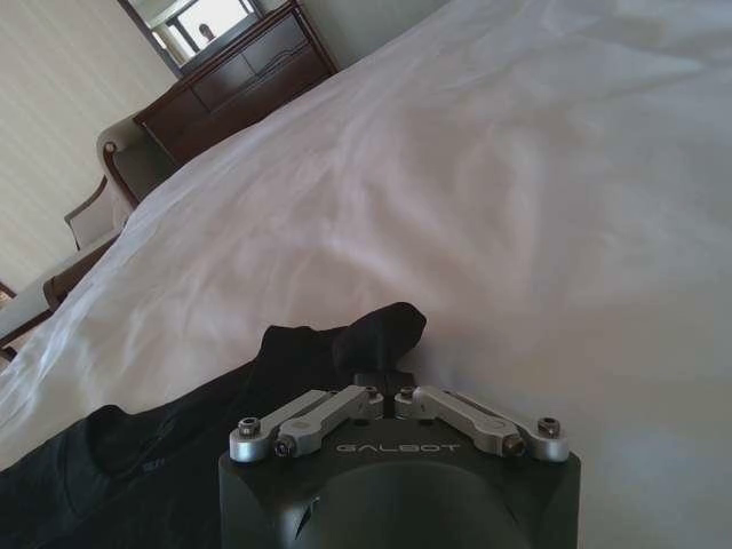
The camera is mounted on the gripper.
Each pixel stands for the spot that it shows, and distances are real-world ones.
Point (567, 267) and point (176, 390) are 26.5 cm apart.
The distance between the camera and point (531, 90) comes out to 35.5 cm.
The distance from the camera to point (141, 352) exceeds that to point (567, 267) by 19.5 cm.
